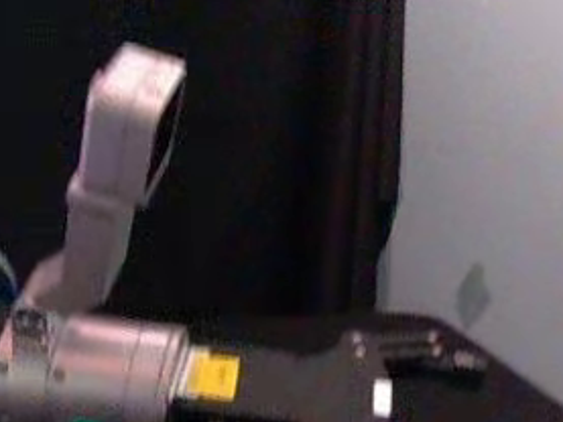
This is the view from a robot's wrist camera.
### How far is point column 525, row 218 from me, looking through this camera? In mm, please.
734

### Quick one: depth of point column 206, row 285? In mm, please.
1021

### Depth to point column 374, row 258, please. In mm, please.
1033

### Along the viewing direction, how far away is point column 208, row 181? In mm, please.
993

### Can you measure point column 208, row 181 to point column 206, row 285? In mm, please.
131

### Please tell me whether point column 314, row 232 or point column 66, row 384 is farther from the camera.
point column 314, row 232

### How far off is point column 314, row 195 from whoever took this picture? In mm, please.
1020

### How much distance lies between point column 314, row 232 and point column 374, row 258, point to point? In mm, please.
86

